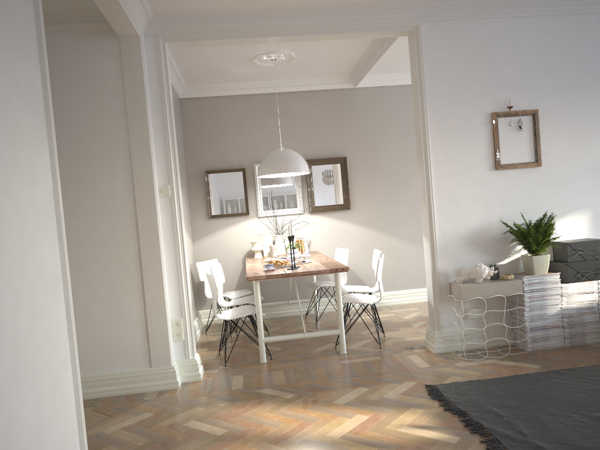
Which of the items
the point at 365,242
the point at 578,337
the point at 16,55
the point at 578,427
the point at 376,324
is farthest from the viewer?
the point at 365,242

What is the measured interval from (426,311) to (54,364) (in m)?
4.76

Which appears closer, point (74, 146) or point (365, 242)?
point (74, 146)

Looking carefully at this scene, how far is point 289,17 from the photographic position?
13.1 feet

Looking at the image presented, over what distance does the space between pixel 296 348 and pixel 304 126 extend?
9.07 ft

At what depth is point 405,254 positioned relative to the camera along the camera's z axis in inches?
252

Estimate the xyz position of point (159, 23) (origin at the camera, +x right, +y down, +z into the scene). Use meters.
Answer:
(-1.05, -1.57, 3.90)

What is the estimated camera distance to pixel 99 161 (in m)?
3.81

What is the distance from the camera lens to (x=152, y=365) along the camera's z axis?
3.89 m

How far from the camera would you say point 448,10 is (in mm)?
4125

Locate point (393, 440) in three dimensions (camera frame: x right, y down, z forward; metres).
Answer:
(0.49, 1.09, 2.74)

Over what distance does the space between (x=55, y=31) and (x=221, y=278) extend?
2650 millimetres

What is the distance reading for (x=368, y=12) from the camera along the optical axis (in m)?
4.06

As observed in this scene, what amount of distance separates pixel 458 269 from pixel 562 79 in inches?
70.4

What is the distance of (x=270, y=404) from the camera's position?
11.2 feet

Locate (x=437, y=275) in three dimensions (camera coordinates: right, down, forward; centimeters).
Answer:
(112, 35, 423)

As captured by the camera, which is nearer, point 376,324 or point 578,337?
point 578,337

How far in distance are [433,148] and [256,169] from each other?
2513 millimetres

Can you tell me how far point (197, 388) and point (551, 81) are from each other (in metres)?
3.73

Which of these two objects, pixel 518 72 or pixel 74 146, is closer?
pixel 74 146

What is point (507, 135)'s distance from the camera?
426 cm

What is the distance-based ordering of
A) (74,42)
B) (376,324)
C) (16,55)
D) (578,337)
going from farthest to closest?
(376,324), (578,337), (74,42), (16,55)

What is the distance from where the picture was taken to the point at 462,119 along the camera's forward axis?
166 inches
